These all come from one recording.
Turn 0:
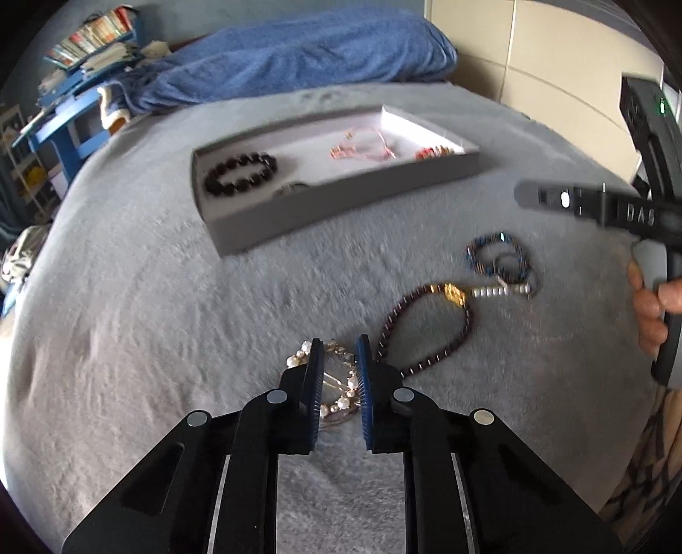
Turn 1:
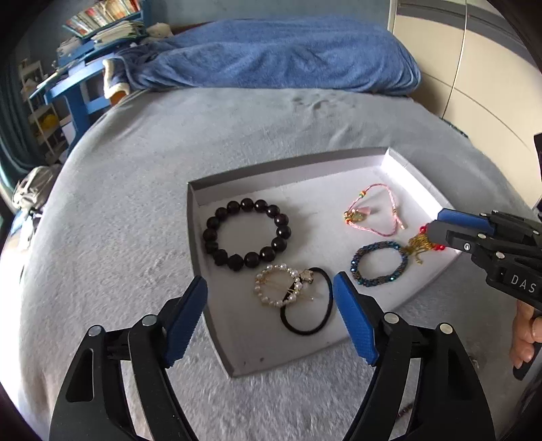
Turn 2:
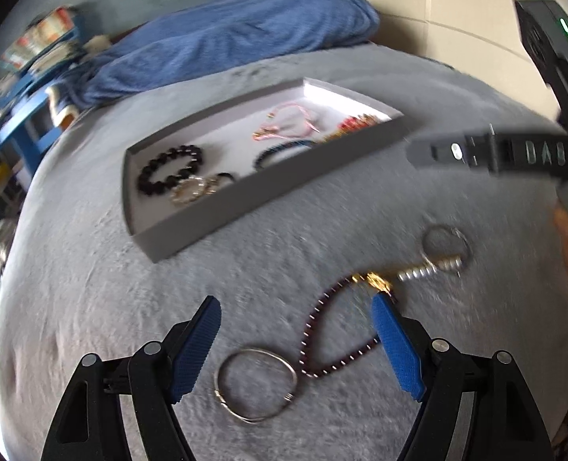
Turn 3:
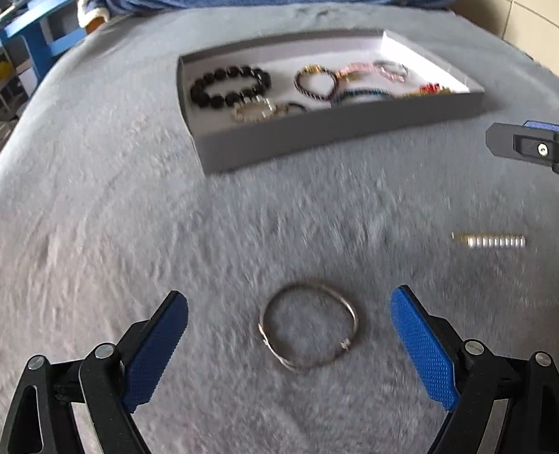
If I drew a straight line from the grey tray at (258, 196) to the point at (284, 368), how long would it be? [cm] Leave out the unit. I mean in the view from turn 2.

13.0

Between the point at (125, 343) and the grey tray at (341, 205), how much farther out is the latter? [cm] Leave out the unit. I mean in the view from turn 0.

6.9

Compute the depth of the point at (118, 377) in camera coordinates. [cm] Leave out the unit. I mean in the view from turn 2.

5.9

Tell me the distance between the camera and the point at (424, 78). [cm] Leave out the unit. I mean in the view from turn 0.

77.4

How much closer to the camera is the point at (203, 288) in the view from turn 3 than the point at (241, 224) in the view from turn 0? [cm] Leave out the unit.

2.8

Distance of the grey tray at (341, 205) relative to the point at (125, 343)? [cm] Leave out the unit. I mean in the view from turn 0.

20.2

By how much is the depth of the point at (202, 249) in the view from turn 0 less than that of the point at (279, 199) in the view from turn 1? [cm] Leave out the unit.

4.6

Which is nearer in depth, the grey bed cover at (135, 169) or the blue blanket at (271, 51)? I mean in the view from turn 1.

grey bed cover

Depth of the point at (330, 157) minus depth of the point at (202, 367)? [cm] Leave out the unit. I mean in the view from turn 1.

12.7

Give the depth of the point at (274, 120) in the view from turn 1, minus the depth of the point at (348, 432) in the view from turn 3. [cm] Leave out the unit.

29.6

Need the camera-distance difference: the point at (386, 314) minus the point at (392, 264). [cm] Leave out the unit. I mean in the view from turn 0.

-2.6

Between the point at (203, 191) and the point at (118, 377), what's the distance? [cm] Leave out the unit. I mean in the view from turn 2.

18.6

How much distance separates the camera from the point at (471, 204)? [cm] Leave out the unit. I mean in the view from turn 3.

16.8

